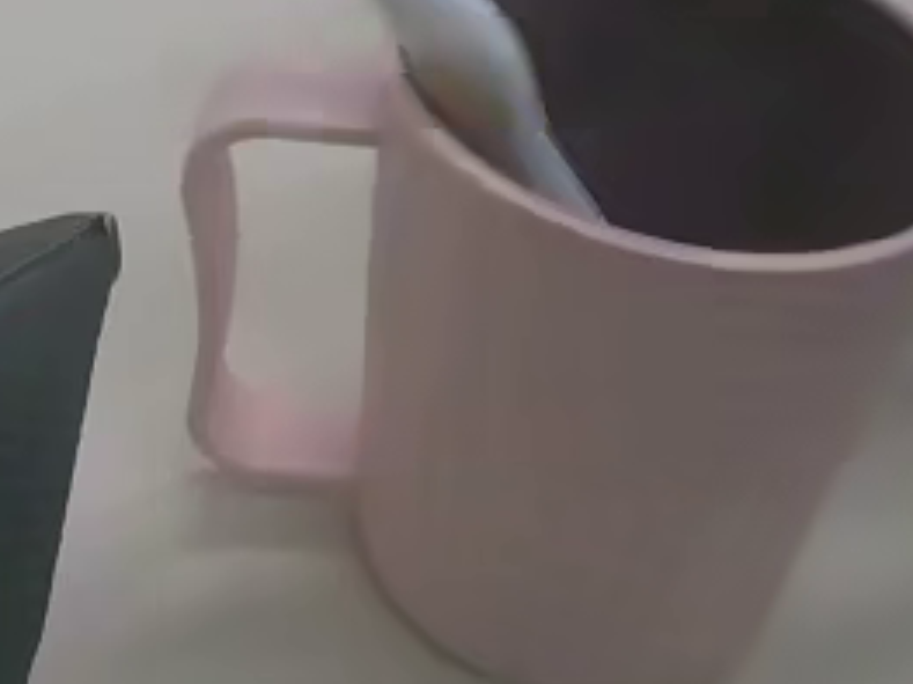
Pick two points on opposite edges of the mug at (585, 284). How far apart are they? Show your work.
Actual size: about 10.1 cm
Opposite edges: (210, 97), (862, 423)
Size in pixels = sqrt((862 - 210)^2 + (423 - 97)^2) = 729 px
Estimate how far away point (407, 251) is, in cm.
17.9
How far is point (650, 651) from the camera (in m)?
0.206
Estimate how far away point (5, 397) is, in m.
0.078
